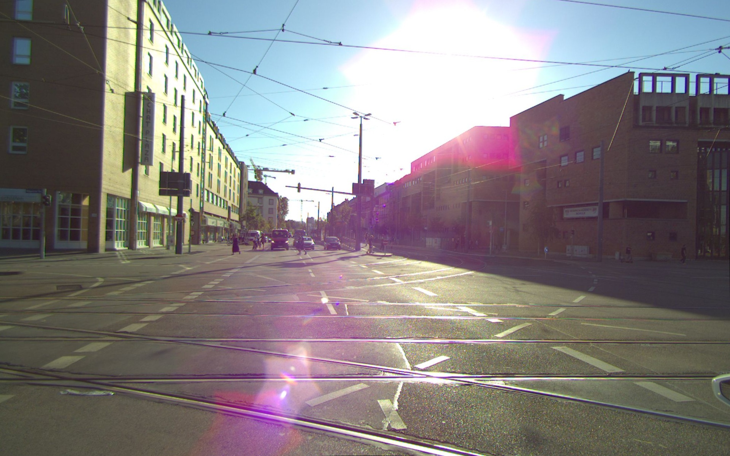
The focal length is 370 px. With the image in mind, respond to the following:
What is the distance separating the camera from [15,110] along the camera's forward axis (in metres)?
24.1

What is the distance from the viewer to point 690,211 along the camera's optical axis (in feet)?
137

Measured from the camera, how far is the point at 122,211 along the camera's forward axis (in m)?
28.8

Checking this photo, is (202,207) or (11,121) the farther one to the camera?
(202,207)

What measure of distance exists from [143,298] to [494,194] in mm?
64896

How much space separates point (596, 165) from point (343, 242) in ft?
96.0

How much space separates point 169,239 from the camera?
111 feet

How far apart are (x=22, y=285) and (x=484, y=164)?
6558 centimetres

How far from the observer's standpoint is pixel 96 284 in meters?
10.8

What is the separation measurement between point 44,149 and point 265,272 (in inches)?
794

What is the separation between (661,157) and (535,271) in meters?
34.9

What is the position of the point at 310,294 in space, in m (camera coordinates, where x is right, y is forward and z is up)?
(-1.48, 9.75, -1.60)

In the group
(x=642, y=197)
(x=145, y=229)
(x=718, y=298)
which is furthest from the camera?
(x=642, y=197)

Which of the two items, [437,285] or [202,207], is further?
[202,207]

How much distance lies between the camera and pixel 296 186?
35044 mm

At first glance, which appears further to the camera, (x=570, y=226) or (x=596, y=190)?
(x=570, y=226)

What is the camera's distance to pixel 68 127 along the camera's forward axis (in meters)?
24.4

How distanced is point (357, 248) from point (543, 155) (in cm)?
3169

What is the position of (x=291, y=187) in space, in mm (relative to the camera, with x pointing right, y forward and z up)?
(-7052, 34476, 3836)

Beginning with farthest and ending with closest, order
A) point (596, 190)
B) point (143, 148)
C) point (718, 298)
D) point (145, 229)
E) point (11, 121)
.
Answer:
point (596, 190)
point (145, 229)
point (143, 148)
point (11, 121)
point (718, 298)

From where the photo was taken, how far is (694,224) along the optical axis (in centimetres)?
4219

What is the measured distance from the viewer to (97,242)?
80.2 feet

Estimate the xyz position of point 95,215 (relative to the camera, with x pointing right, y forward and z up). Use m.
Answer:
(-17.79, 24.43, 0.94)
